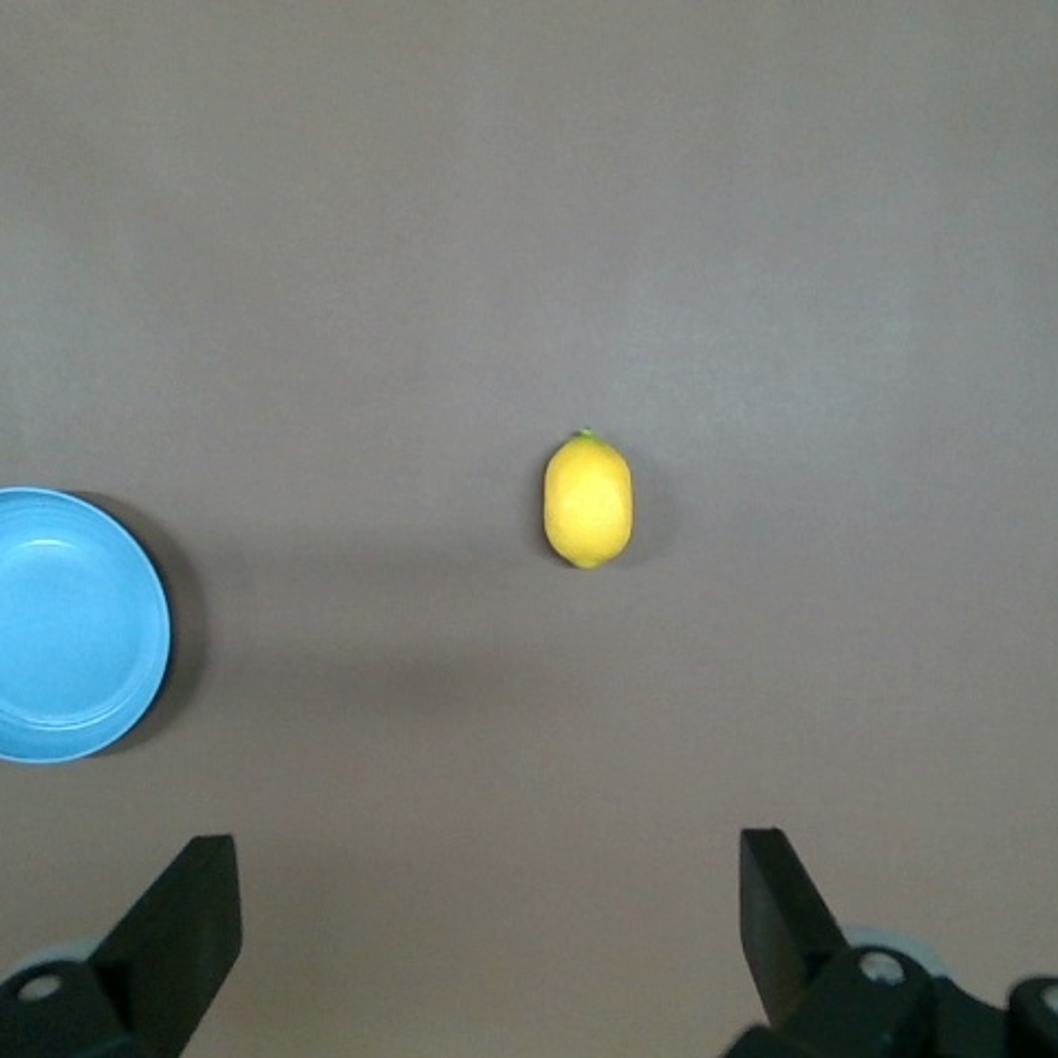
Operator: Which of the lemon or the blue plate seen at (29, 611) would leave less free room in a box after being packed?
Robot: the blue plate
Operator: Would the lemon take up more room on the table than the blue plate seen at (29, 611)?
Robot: no
